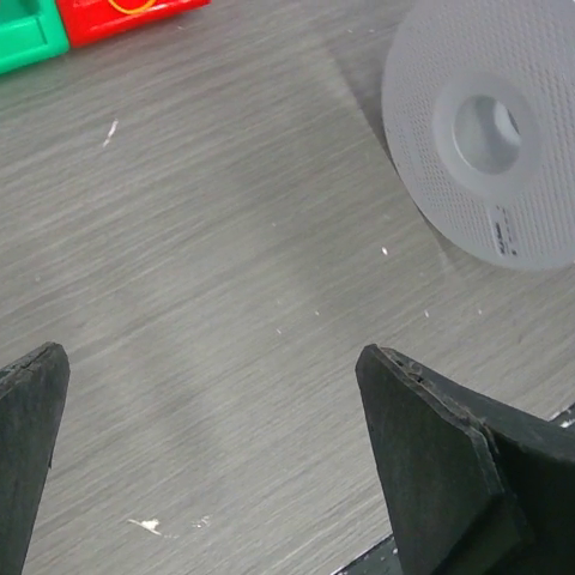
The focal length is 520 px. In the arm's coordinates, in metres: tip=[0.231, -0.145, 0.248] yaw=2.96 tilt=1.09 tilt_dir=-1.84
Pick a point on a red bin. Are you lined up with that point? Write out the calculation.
Red bin: at (95, 26)
Going straight down, the gripper lands at: (169, 382)
Gap right in the image ~ -0.064 m
Gap up in the image ~ 0.258 m
Image right, in the arm's axes = (cos(yaw), sin(yaw)) = (cos(2.96), sin(2.96)) = (-0.984, 0.181)
Image up, in the arm's axes = (-sin(yaw), cos(yaw)) = (-0.181, -0.984)
Move = gap right * image right + gap up * image up = -0.064 * (-0.984, 0.181) + 0.258 * (-0.181, -0.984) = (0.016, -0.265) m
New position = tip + move = (0.231, -0.145) + (0.016, -0.265) = (0.247, -0.410) m
Distance to move = sqrt(0.016**2 + (-0.265)**2) = 0.265 m
Lined up (within 0.02 m)? 0.265 >= 0.02, so no
